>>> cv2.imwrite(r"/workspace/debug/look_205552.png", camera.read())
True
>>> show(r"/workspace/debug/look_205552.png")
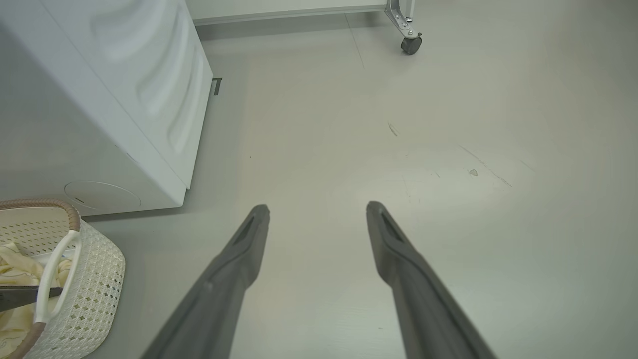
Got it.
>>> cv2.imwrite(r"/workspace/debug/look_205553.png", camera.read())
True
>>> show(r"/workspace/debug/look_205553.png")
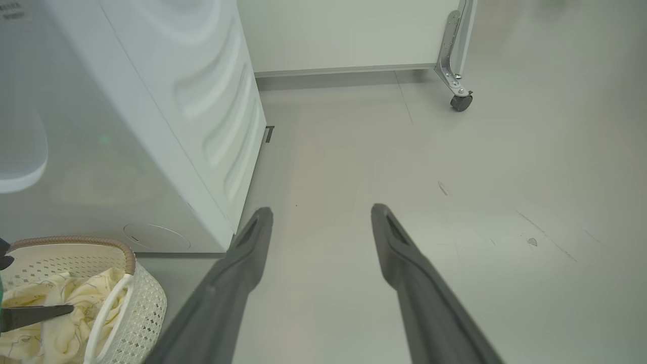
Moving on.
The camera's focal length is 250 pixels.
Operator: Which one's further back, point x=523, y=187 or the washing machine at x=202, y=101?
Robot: It would be point x=523, y=187.
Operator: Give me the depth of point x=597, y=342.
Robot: Depth: 360 millimetres.
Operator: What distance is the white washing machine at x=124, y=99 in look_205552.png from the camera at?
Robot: Roughly 336 millimetres from the viewpoint.
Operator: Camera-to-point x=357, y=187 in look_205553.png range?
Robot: About 598 millimetres.
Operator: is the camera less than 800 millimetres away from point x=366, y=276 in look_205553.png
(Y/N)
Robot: Y.
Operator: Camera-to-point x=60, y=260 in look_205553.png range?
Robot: It's about 407 millimetres away.
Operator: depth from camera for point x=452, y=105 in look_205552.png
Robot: Maybe 636 millimetres.
